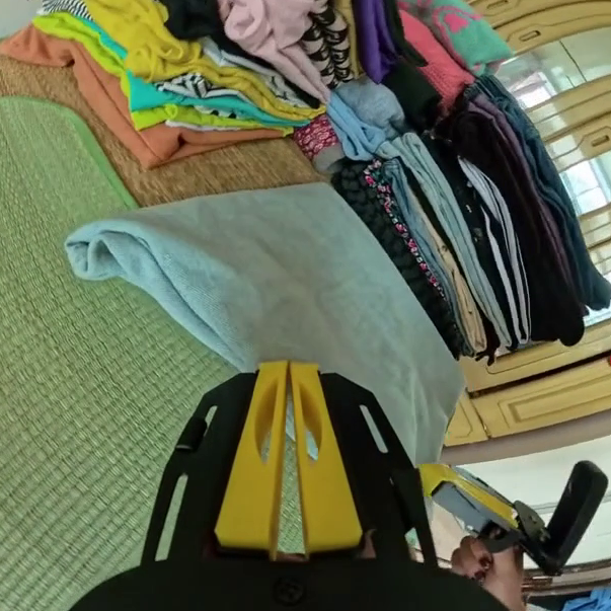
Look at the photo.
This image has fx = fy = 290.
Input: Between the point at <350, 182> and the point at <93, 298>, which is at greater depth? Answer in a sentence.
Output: The point at <350, 182> lies farther out.
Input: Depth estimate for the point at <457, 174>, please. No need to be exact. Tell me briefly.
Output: Roughly 624 mm.
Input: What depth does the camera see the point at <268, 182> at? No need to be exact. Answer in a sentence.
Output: It's roughly 567 mm from the lens.
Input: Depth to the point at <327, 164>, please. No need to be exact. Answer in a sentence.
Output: It's roughly 706 mm from the lens.
